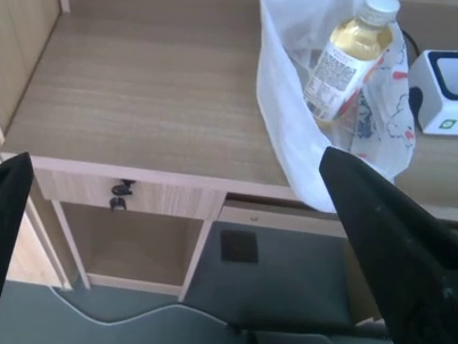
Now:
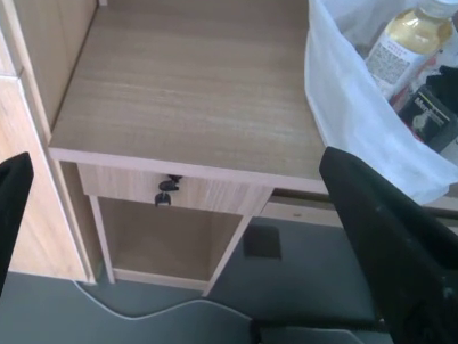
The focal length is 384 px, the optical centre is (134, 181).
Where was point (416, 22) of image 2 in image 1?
[357, 30]
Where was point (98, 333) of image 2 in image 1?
[73, 338]
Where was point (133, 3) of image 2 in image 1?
[96, 11]
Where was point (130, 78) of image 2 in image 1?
[87, 83]
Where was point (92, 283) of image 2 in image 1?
[68, 288]
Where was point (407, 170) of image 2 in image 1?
hidden
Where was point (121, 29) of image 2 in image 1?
[82, 35]
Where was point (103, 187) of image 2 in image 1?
[61, 191]
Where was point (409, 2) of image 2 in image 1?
[355, 9]
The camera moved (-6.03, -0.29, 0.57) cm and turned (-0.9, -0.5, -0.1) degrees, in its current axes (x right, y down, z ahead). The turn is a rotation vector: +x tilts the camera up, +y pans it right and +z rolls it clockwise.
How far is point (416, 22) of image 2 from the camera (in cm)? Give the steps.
Same point in image 1: (357, 30)
Lens distortion: too large to triangulate
Depth ≈ 42.1 cm
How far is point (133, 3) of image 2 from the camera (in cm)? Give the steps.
Same point in image 1: (96, 11)
Lens distortion: small
Without the rotation = (96, 11) rotated by (0.9, 0.5, 0.1) degrees = (99, 4)
Disparity in x = 99 - 133 = -34 px
Pixels from centre = 99 - 134 = -35 px
Depth = (focal length × move right - pixels from centre × move ahead) / disparity = (384 × (-6.03) - (-35) × 0.57) / (-34) = (-2315.52 - (-19.95)) / (-34) = -2295.57 / (-34) = 67.5 cm
